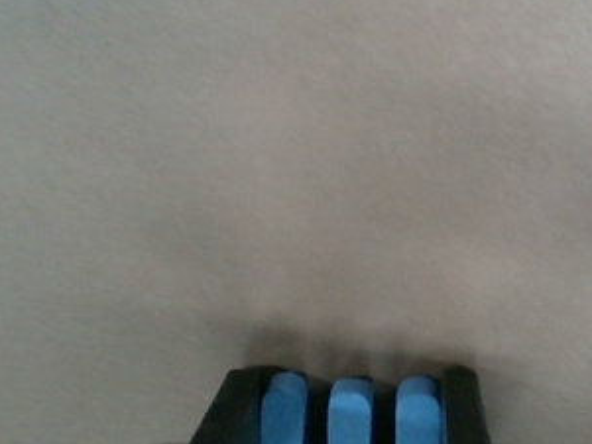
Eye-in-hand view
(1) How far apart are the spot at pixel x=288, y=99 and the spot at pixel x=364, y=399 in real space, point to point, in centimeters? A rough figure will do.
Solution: 6 cm
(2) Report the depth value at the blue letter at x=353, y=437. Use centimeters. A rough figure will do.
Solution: 15 cm
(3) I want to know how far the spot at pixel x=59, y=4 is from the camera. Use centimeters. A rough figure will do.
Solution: 15 cm
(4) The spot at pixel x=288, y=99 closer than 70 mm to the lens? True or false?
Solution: false
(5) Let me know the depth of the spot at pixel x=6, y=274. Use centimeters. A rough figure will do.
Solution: 17 cm
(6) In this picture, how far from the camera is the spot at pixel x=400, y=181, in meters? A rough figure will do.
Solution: 0.15 m
